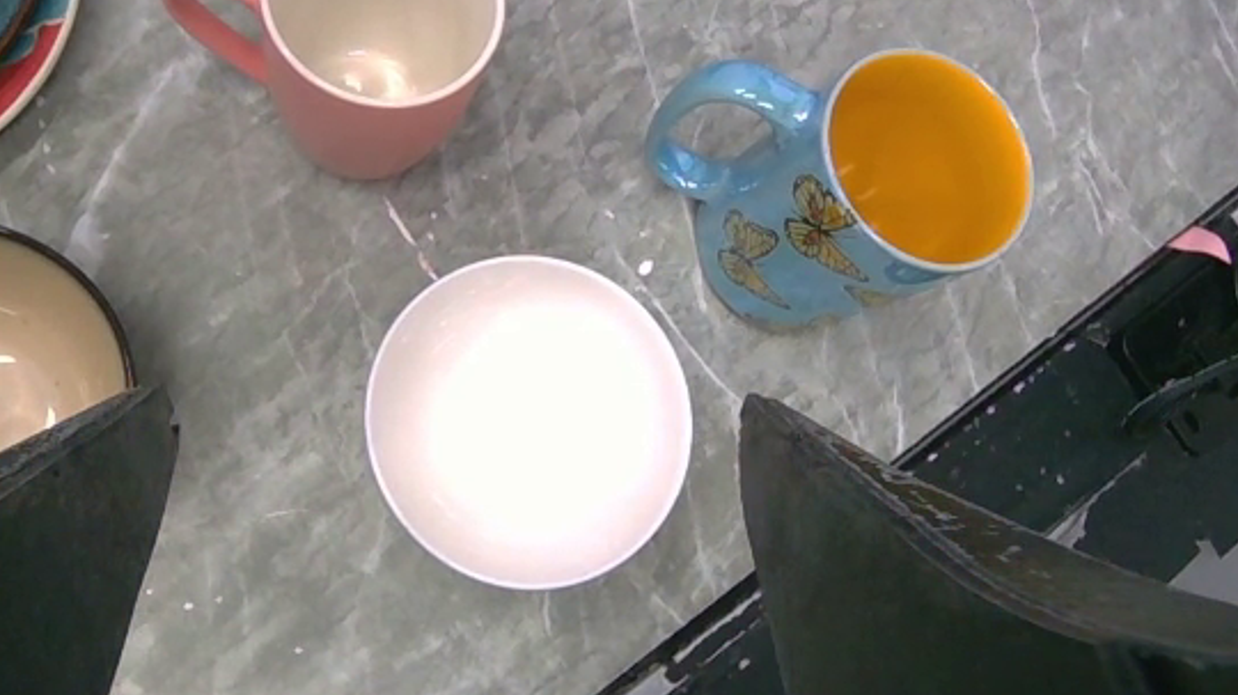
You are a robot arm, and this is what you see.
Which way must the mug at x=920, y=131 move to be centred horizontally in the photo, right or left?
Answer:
left
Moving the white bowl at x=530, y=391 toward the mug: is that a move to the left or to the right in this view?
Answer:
right
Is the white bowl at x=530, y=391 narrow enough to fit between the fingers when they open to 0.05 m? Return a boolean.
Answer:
false
